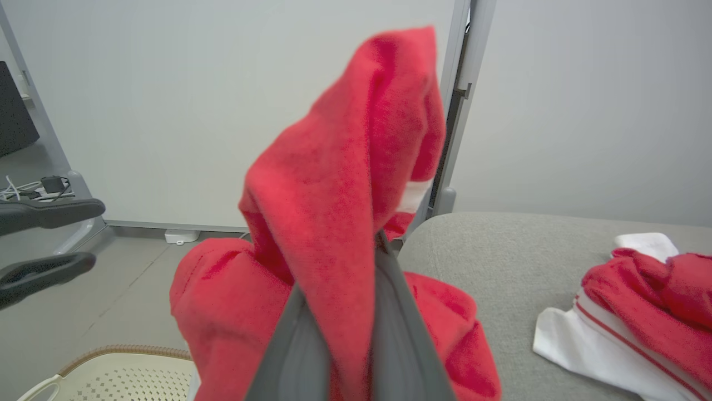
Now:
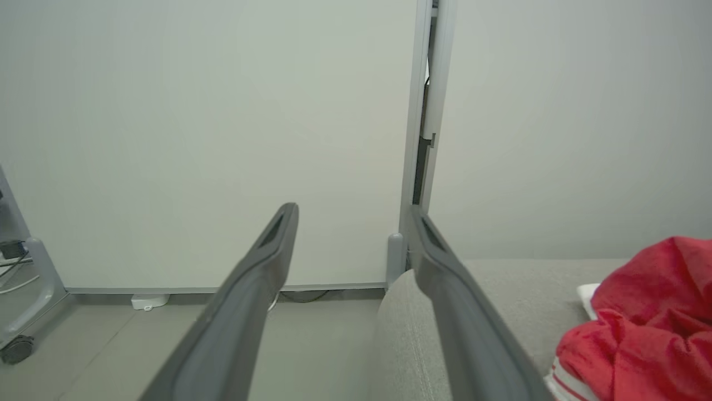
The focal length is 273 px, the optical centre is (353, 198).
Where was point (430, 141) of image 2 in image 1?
[465, 92]
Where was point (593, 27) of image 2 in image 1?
out of view
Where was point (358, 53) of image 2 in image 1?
out of view
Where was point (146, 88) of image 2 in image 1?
[179, 22]
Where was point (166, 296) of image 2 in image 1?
[196, 233]
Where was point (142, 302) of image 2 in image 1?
[174, 237]
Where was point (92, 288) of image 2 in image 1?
[129, 221]
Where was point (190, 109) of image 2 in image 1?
[222, 46]
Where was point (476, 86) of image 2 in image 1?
[522, 33]
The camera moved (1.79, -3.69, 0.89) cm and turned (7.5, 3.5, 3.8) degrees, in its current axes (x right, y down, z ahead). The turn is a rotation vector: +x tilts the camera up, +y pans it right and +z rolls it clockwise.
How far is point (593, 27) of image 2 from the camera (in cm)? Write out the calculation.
Same point in image 1: out of view, so can't triangulate
Estimated depth ~ 53.9 cm
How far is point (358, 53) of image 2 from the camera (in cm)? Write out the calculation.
Same point in image 1: out of view, so can't triangulate
Estimated depth ~ 55.6 cm
